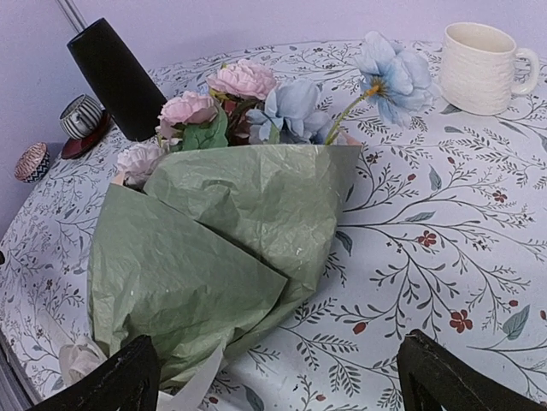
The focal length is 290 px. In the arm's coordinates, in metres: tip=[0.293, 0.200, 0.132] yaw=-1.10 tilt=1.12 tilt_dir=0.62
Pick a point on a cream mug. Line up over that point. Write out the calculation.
Cream mug: pixel (477, 83)
Going straight down, the gripper lands at: (327, 374)
Error right in the picture ≈ 0.211 m
Error up in the picture ≈ 0.238 m
Picture right, in the arm's axes = (cos(yaw), sin(yaw)) = (cos(-1.10), sin(-1.10)) = (0.454, -0.891)
Picture up, in the arm's axes = (-sin(yaw), cos(yaw)) = (0.891, 0.454)
Move = error right × picture right + error up × picture up = 0.211 × (0.454, -0.891) + 0.238 × (0.891, 0.454) = (0.308, -0.080) m
Target = tip + move = (0.293, 0.200) + (0.308, -0.080) = (0.601, 0.120) m
Distance to move = √(0.308² + (-0.080)²) = 0.318 m
Lined up before moving (within 0.02 m)? 0.318 ≥ 0.02, so no
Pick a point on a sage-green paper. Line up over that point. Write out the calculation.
Sage-green paper: pixel (186, 284)
Going straight down, the gripper lands at: (327, 374)
Error right in the picture ≈ -0.077 m
Error up in the picture ≈ 0.054 m
Picture right, in the arm's axes = (cos(yaw), sin(yaw)) = (cos(-1.10), sin(-1.10)) = (0.454, -0.891)
Picture up, in the arm's axes = (-sin(yaw), cos(yaw)) = (0.891, 0.454)
Move = error right × picture right + error up × picture up = -0.077 × (0.454, -0.891) + 0.054 × (0.891, 0.454) = (0.013, 0.093) m
Target = tip + move = (0.293, 0.200) + (0.013, 0.093) = (0.306, 0.293) m
Distance to move = √(0.013² + 0.093²) = 0.094 m
Lined up before moving (within 0.02 m)? 0.094 ≥ 0.02, so no
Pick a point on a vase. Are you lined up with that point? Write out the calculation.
Vase: pixel (124, 87)
Going straight down, the gripper lands at: (327, 374)
Error right in the picture ≈ -0.245 m
Error up in the picture ≈ 0.365 m
Picture right, in the arm's axes = (cos(yaw), sin(yaw)) = (cos(-1.10), sin(-1.10)) = (0.454, -0.891)
Picture up, in the arm's axes = (-sin(yaw), cos(yaw)) = (0.891, 0.454)
Move = error right × picture right + error up × picture up = -0.245 × (0.454, -0.891) + 0.365 × (0.891, 0.454) = (0.214, 0.384) m
Target = tip + move = (0.293, 0.200) + (0.214, 0.384) = (0.507, 0.584) m
Distance to move = √(0.214² + 0.384²) = 0.440 m
Lined up (within 0.02 m)? 0.440 ≥ 0.02, so no
